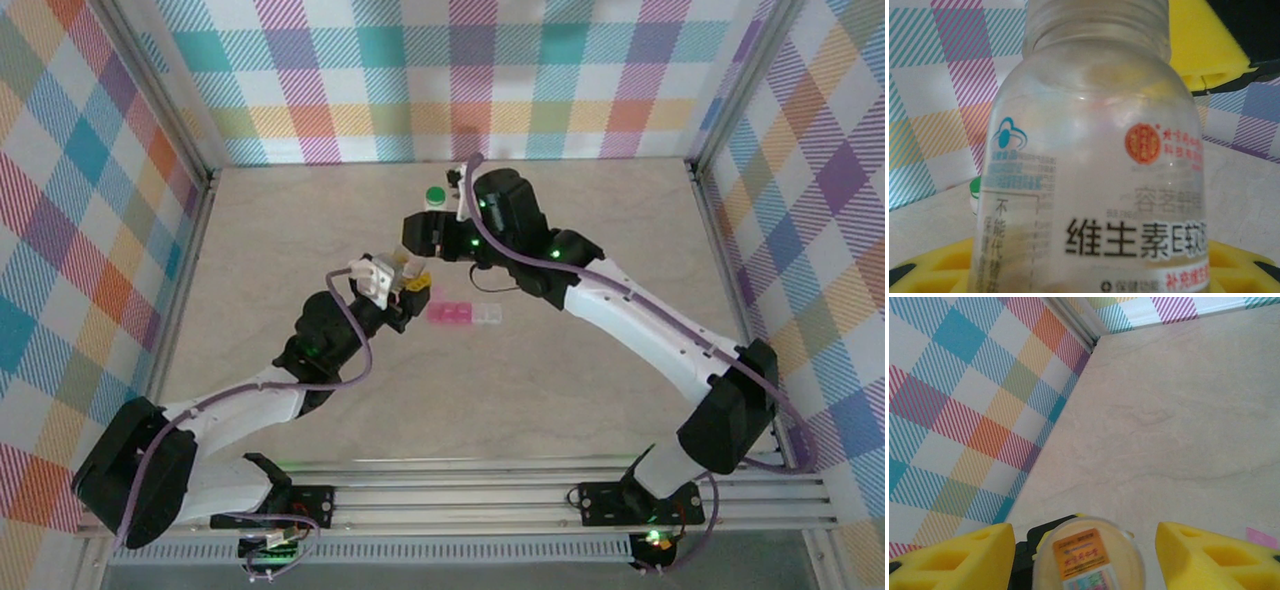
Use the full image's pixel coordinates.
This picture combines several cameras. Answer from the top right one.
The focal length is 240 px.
### Roughly how far is the spot at pixel (1200, 54) from the vitamin bottle at (1096, 183) in the actual scene?
[a] 7 cm
[b] 39 cm
[c] 22 cm
[d] 12 cm
[a]

### Please tell me whether the vitamin bottle at (1096, 183) or the spot at pixel (1279, 129) is farther from the camera.
[a] the vitamin bottle at (1096, 183)
[b] the spot at pixel (1279, 129)
[b]

### Depth of the spot at pixel (1200, 54) from the viewer?
[a] 4 cm
[b] 6 cm
[c] 3 cm
[d] 9 cm
[d]

### The spot at pixel (1103, 15) — depth?
[a] 6 cm
[b] 3 cm
[a]

### Where along the depth axis is the spot at pixel (1252, 167), counting from the camera?
[a] 55 cm
[b] 28 cm
[a]

### How far is the spot at pixel (903, 211) from me, looking through this camera?
[a] 45 cm
[b] 72 cm
[a]

### What's the z-distance of the spot at pixel (1019, 22) from the camera?
[a] 86 cm
[b] 51 cm
[b]

